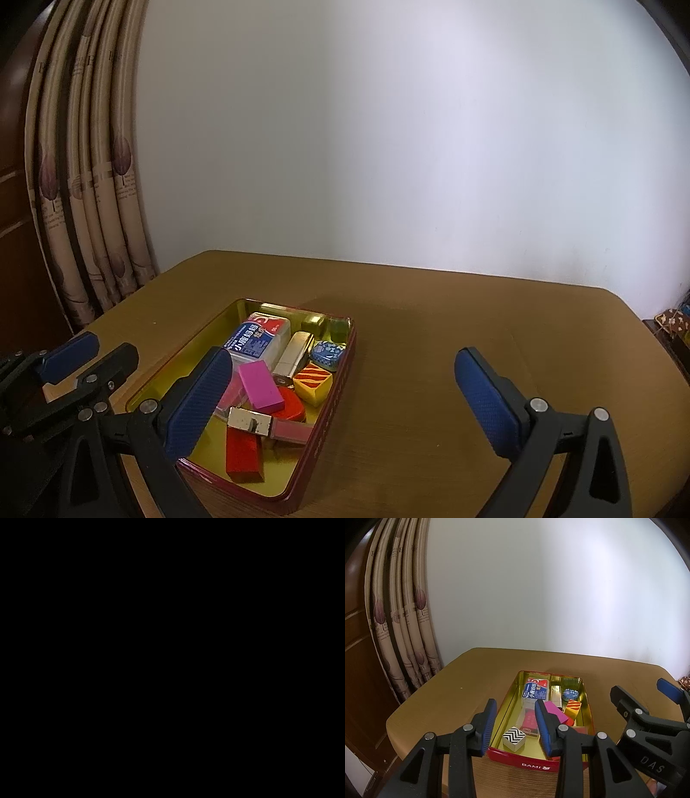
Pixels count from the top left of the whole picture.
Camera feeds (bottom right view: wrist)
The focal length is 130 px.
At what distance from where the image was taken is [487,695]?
35.2 centimetres

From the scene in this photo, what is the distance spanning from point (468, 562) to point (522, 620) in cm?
42.6

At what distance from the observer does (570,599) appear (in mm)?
497

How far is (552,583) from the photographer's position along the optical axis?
478 mm

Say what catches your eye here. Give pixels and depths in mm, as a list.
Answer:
- black-and-white zigzag cube [513, 738]: 193 mm

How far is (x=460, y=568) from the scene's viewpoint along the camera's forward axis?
49.4 centimetres

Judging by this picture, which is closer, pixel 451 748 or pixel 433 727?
pixel 451 748

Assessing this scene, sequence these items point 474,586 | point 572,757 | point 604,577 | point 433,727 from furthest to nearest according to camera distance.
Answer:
point 474,586
point 604,577
point 433,727
point 572,757

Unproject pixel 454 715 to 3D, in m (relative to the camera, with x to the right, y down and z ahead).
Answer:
(-0.154, 0.125, 0.286)

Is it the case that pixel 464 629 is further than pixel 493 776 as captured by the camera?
Yes

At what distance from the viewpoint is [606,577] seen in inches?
14.19

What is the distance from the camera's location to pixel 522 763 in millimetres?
158

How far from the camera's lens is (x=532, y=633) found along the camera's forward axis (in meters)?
0.608

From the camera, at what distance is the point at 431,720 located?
0.266 meters

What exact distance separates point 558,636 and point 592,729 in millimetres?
485

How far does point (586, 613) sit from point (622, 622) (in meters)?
0.181

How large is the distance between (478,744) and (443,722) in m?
0.268

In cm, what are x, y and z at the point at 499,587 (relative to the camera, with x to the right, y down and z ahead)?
(-7.2, -35.5, 52.3)
